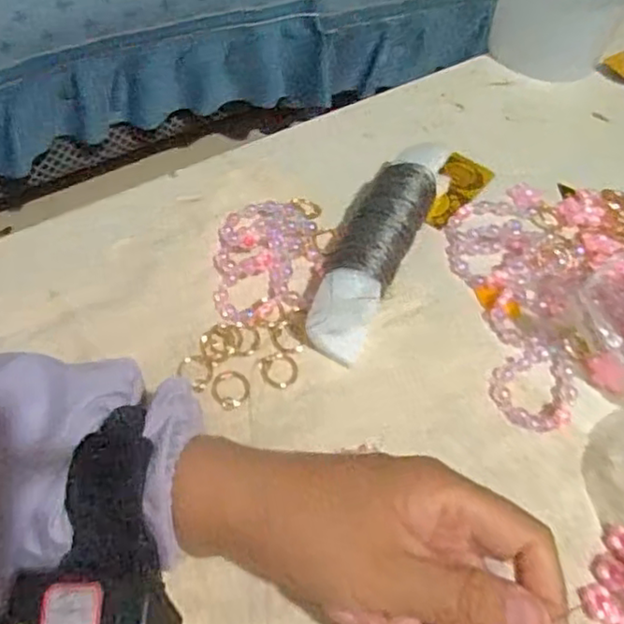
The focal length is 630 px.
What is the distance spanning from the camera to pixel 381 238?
1.414 ft

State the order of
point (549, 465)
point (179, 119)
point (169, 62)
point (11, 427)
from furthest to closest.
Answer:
point (179, 119) → point (169, 62) → point (549, 465) → point (11, 427)

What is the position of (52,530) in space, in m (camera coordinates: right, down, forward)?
(-0.117, 0.093, 0.299)

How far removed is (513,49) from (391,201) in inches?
11.30

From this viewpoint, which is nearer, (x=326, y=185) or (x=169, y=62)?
(x=326, y=185)

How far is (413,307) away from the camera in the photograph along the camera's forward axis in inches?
17.63

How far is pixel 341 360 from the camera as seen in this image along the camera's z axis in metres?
0.418

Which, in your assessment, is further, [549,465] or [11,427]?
[549,465]

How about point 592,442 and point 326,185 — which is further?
point 326,185

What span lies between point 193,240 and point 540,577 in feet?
0.923

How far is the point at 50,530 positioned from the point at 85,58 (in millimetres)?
760

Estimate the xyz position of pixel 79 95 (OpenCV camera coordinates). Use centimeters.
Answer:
(-37.1, -34.2, 92.3)

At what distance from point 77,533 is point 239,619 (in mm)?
90

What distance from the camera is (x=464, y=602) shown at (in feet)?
0.922

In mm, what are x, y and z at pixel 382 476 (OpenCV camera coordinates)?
(26, 63, 292)

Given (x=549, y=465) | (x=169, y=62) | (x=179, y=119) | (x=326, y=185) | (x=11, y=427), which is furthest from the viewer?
(x=179, y=119)

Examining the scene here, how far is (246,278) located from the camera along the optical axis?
44.4 centimetres

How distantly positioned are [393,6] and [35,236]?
0.830m

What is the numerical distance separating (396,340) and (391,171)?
130 millimetres

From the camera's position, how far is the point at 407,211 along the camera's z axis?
1.486 feet

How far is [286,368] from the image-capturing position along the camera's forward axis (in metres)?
0.415

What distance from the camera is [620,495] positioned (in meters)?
0.394

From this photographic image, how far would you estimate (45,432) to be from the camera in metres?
0.297
